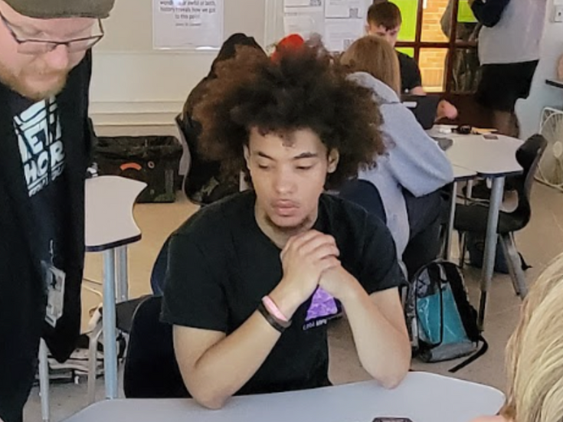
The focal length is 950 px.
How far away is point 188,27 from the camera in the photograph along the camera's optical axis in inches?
236

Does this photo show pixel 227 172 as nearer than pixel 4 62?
No

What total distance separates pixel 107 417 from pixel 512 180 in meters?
3.12

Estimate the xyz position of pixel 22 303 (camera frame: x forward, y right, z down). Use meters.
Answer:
(1.81, -0.50, 0.18)

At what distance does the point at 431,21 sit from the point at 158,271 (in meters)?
4.59

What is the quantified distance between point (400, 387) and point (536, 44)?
4.89m

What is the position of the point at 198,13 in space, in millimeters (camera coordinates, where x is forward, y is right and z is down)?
(5999, -519, -1216)

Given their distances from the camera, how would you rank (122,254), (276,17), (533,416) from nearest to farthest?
(533,416), (122,254), (276,17)

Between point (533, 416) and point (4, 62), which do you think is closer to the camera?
point (533, 416)

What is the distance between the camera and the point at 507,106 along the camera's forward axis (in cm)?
639

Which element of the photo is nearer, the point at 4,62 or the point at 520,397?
the point at 520,397

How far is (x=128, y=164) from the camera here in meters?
5.73

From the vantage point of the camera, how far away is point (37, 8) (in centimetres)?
156

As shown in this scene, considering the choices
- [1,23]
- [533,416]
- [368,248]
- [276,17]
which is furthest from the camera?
[276,17]

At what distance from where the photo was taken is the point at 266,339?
1662 millimetres

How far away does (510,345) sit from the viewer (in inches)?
31.9

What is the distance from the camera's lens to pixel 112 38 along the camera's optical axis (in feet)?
19.3

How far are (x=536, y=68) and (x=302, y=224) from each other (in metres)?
5.12

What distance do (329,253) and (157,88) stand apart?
4541 millimetres

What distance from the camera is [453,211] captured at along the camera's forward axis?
4.35 meters

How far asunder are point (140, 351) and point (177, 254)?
0.84 feet

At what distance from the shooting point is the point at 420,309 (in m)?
3.31

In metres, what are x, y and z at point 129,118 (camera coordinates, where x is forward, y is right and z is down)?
(6.05, -0.96, -0.58)
